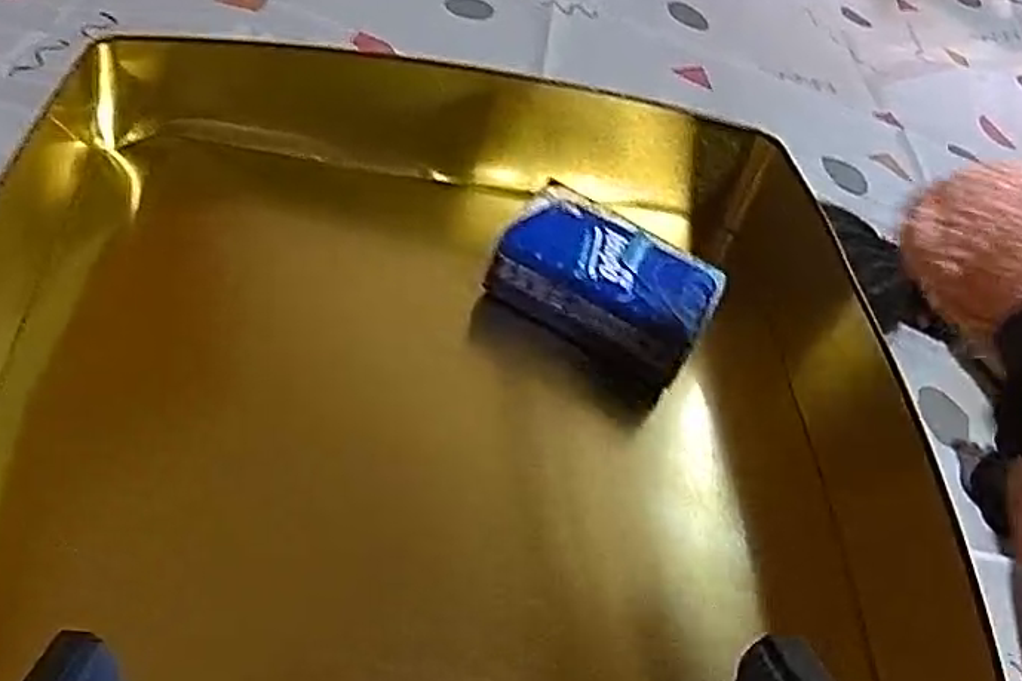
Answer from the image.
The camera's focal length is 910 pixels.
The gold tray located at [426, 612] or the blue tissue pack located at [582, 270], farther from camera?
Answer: blue tissue pack
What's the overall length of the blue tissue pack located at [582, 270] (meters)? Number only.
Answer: 0.073
